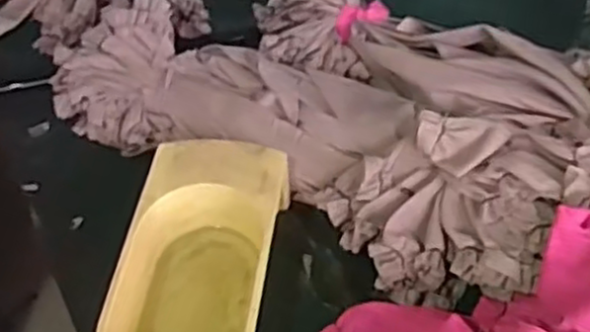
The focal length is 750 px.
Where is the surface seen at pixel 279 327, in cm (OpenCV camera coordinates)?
(-1.6, 15.8, 73.2)

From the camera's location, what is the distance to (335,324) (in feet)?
2.37

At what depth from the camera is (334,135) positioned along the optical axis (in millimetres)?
803

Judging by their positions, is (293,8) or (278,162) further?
(293,8)

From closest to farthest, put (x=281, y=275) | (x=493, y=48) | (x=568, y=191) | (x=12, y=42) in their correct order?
(x=568, y=191) < (x=281, y=275) < (x=493, y=48) < (x=12, y=42)

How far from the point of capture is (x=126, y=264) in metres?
0.71

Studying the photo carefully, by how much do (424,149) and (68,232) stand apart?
0.40 m

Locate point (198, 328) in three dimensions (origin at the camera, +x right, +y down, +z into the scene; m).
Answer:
(-0.097, 0.162, 0.745)

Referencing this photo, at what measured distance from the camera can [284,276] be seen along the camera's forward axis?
30.34 inches

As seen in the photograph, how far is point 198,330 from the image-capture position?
0.74 meters

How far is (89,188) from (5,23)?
294mm

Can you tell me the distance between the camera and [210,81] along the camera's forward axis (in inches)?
34.11

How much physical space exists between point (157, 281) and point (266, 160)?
168mm

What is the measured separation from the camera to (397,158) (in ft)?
2.52

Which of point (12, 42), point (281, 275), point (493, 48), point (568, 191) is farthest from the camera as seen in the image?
point (12, 42)

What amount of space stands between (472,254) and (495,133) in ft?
0.41

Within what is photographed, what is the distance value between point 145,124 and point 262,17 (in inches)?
8.50

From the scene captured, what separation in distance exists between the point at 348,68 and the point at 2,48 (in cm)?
46.7

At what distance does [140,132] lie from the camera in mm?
859

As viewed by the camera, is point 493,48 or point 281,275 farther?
point 493,48

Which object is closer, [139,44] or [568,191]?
[568,191]

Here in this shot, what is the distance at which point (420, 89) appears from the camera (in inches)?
32.89

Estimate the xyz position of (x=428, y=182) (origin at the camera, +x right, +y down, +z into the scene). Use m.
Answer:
(0.135, 0.016, 0.755)
